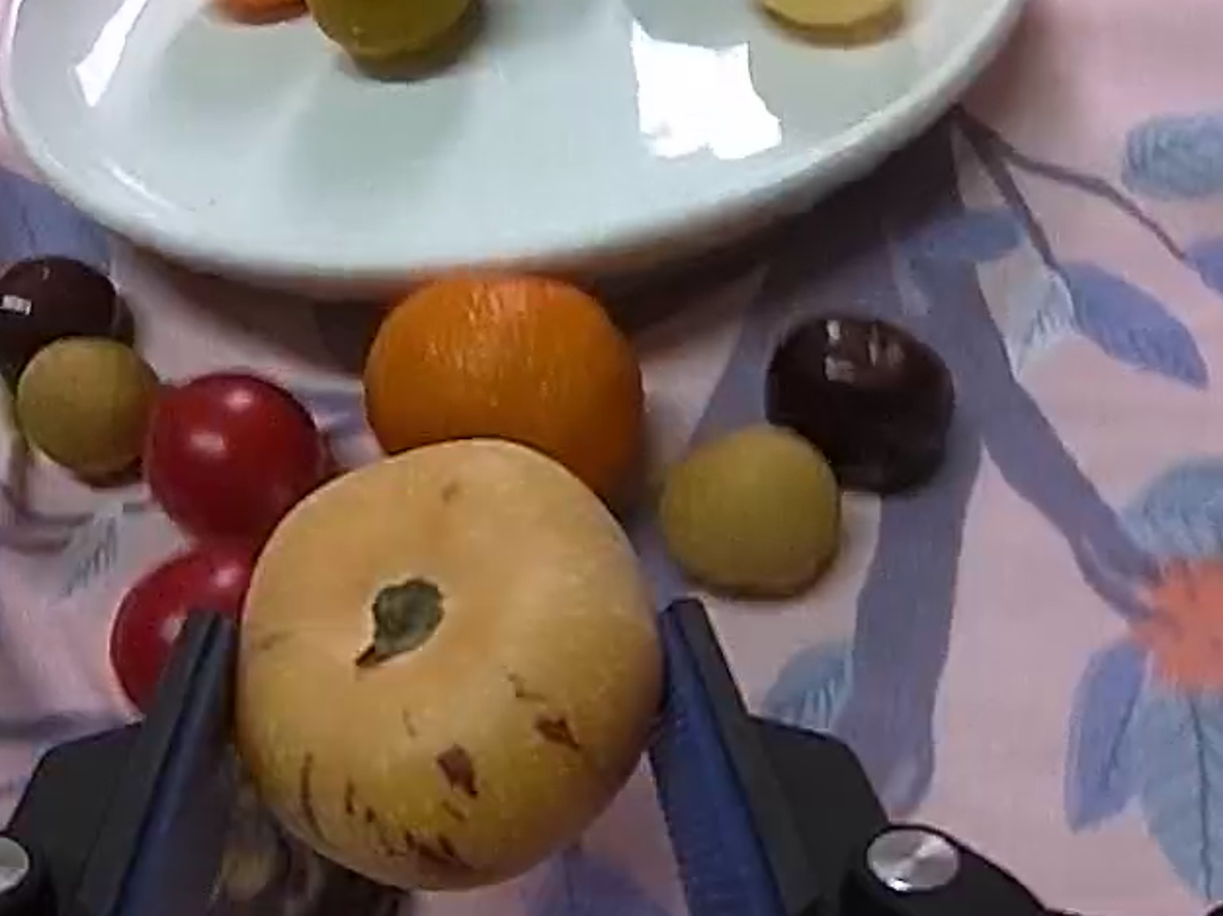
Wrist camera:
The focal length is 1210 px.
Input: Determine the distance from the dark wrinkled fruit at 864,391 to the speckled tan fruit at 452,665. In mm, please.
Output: 104
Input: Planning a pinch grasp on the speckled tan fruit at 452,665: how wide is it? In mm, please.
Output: 40
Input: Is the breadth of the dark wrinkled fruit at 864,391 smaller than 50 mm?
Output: yes
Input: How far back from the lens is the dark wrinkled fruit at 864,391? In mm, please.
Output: 182
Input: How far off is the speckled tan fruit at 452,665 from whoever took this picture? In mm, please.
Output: 103
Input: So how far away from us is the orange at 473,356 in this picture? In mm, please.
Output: 181
